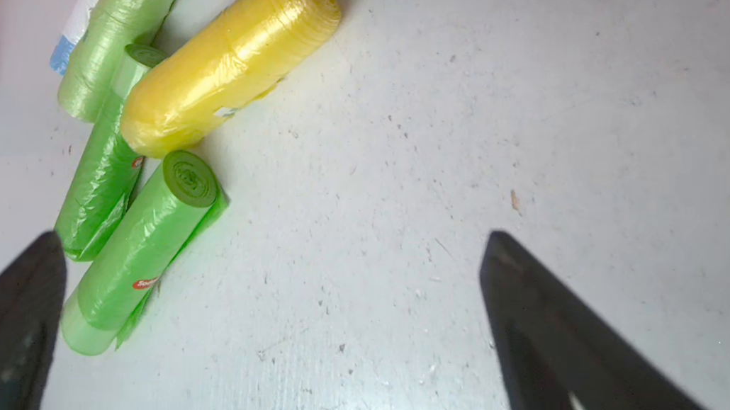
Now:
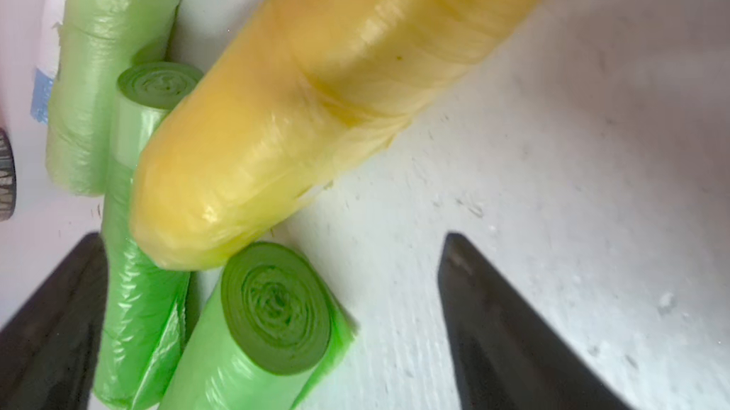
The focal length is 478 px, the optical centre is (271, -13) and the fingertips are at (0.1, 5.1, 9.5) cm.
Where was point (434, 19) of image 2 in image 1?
[287, 35]
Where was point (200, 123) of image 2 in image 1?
[175, 67]
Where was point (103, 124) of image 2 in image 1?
[107, 73]
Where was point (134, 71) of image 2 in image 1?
[133, 46]
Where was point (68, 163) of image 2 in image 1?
[76, 96]
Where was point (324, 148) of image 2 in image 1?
[236, 85]
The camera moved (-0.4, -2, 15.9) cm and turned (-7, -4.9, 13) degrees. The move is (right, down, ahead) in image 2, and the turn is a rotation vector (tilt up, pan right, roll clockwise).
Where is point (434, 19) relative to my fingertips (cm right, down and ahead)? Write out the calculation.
In image 1: (287, 35)
Lens distortion: small
With the camera's turn undone = (287, 35) rotated by (7, 4.9, -13) degrees = (332, -32)
Disparity in x = 332 - 434 = -102 px
Pixels from centre = 332 - 271 = 61 px
Depth = (focal length * move right - pixels from centre * move ahead) / disparity = (478 * (-0.4) - 61 * 15.9) / (-102) = (-191.2 - 969.9) / (-102) = -1161.1 / (-102) = 11.4 cm
Right of the camera = (x - centre x) * depth / focal length = (434 - 271) * 11.4 / 478 = 3.9 cm
Down from the camera = (y - centre y) * depth / focal length = (19 - (-13)) * 11.4 / 478 = 0.8 cm
From the fingertips = (right, down, depth) - fingertips = (3.9, 0.8, 11.4) - (0.1, 5.1, 9.5) = (3.8, -4.3, 1.9) cm
Would the fingertips close on that exact spot? no
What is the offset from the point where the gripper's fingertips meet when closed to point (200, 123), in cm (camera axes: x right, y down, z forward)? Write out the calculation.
In image 1: (175, 67)
Lens distortion: small
With the camera's turn undone = (175, 67) rotated by (7, 4.9, -13) degrees = (231, 22)
Disparity in y = 22 - 123 = -101 px
Pixels from centre = 22 - (-13) = 35 px
Depth = (focal length * move down - pixels from centre * move ahead) / disparity = (478 * (-2) - 35 * 15.9) / (-101) = (-956 - 556.5) / (-101) = -1512.5 / (-101) = 15.0 cm
Right of the camera ≈ -2.2 cm
Down from the camera ≈ 4.0 cm
From the fingertips = (right, down, depth) - fingertips = (-2.2, 4.0, 15.0) - (0.1, 5.1, 9.5) = (-2.3, -1.1, 5.5) cm
Would the fingertips close on that exact spot? no
